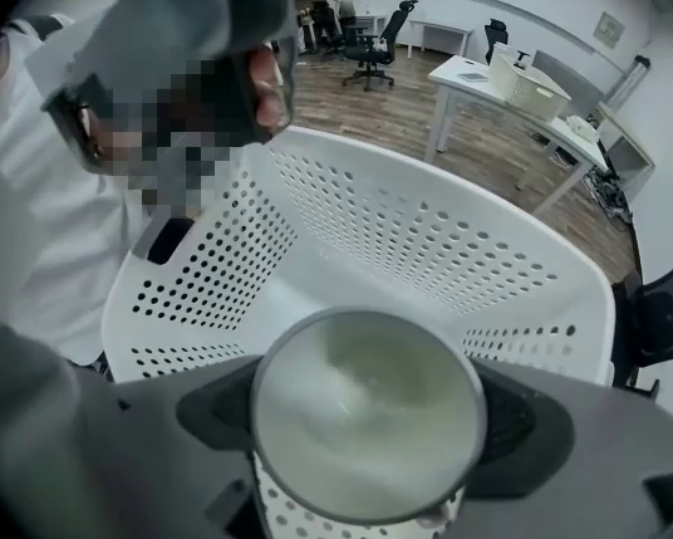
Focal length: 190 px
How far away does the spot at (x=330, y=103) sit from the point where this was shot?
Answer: About 175.4 centimetres.
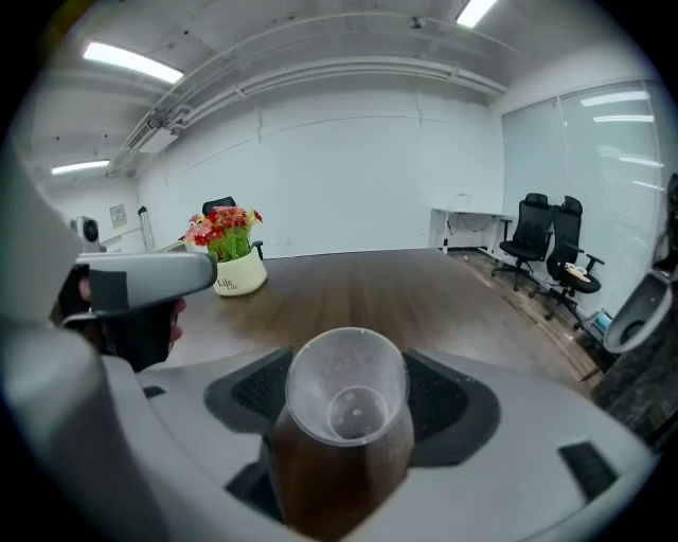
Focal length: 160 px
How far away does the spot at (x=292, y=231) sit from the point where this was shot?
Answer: About 250.3 centimetres.
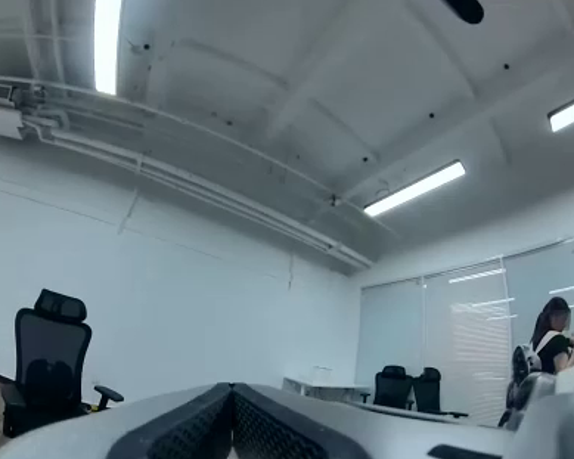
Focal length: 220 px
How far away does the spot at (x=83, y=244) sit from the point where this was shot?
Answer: About 181.1 centimetres.
